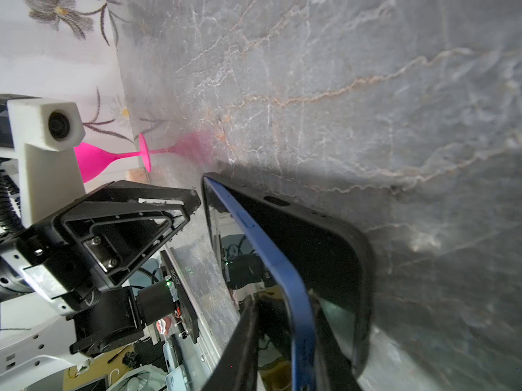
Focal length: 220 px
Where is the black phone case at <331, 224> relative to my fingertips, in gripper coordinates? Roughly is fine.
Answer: 0.02 m right / 0.03 m up / 0.01 m forward
